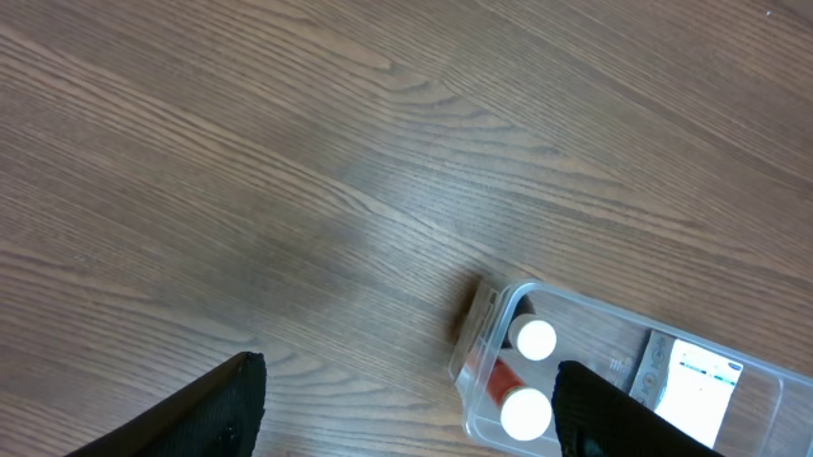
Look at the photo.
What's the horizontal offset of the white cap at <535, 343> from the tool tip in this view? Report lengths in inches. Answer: Best guess: 3.6 inches right.
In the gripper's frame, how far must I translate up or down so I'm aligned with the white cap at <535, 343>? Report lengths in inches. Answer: Move the gripper 5.2 inches down.
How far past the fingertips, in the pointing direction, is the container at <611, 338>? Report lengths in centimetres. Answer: 27.0 centimetres from the fingertips.
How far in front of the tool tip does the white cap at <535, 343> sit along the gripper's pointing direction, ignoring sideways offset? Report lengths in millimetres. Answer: 159 millimetres ahead.
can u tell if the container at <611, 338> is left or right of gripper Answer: Right!
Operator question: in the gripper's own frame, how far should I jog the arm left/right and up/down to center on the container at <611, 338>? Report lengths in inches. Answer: It's 8.5 inches right and 8.8 inches down.
